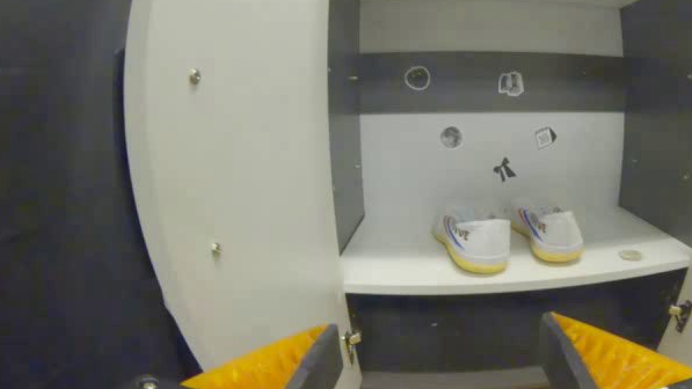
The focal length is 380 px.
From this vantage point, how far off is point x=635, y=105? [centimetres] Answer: 54 centimetres
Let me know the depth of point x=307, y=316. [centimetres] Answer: 39 centimetres
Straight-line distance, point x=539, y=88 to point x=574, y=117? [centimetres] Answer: 10 centimetres
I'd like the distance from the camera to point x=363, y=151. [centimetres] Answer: 78 centimetres
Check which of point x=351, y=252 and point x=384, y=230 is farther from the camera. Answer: Point x=384, y=230
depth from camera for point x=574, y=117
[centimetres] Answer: 64 centimetres
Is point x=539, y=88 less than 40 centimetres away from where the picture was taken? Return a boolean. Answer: False
